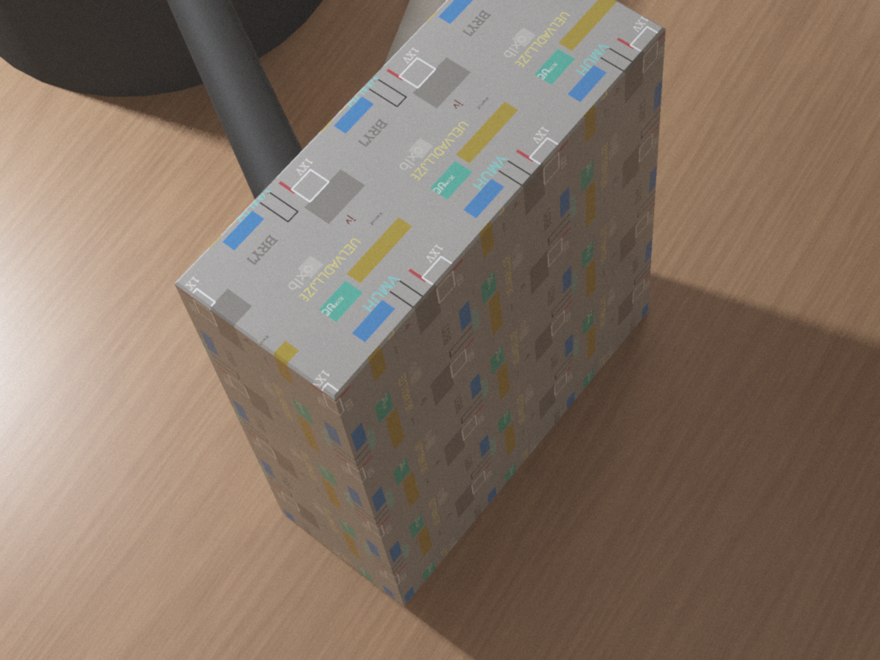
| depth reading for the box at pixel (440, 273) (inches) | 18.5 |
| measured depth of the spot at (346, 177) (inches) | 19.2 |
| line length the box at pixel (440, 273) to the spot at (474, 384) (inches) | 3.3 |
